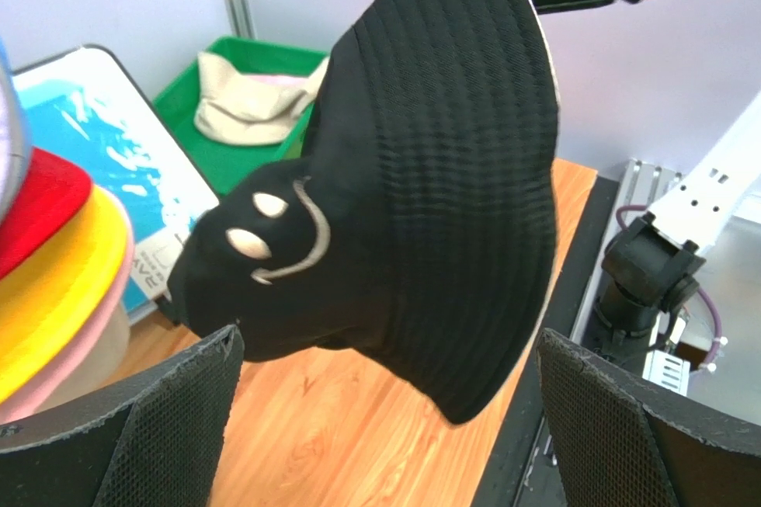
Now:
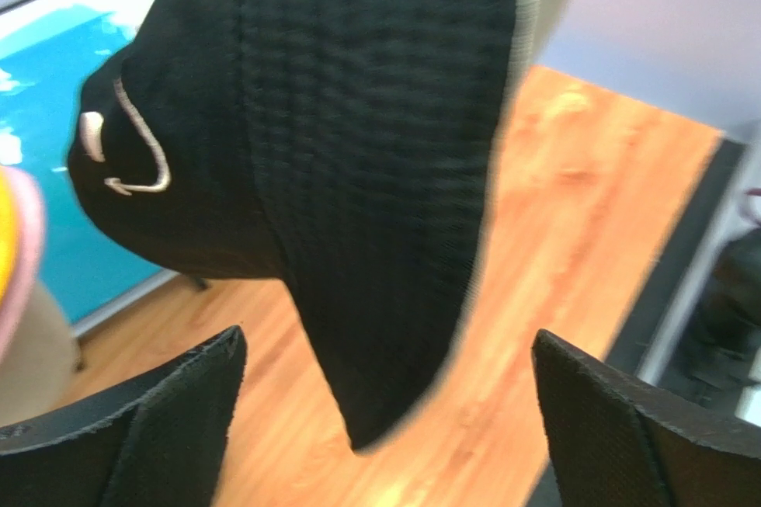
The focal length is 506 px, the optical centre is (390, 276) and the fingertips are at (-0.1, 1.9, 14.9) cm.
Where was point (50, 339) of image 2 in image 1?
[113, 339]
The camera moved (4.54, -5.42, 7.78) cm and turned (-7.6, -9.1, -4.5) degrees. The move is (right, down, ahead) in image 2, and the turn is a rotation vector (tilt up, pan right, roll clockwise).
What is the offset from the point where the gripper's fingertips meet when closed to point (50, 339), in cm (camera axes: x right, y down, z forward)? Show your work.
Same point in image 1: (113, 339)
Lens distortion: small
Without the rotation = (113, 339) rotated by (7.6, 9.1, 4.5) degrees = (210, 252)
Disparity in x = 210 - 50 = 160 px
Pixels from centre = 210 - 390 = -180 px
Depth = (focal length · move right - pixels from centre · move ahead) / disparity = (506 · 4.54 - (-180) · 7.78) / 160 = (2297.24 - (-1400.4)) / 160 = 3697.64 / 160 = 23.1 cm
Right of the camera ≈ -15.7 cm
Down from the camera ≈ 2.9 cm
Offset = (right, down, depth) - fingertips = (-15.7, 2.9, 23.1) - (-0.1, 1.9, 14.9) = (-15.6, 1.0, 8.2) cm
Between the fingers? no
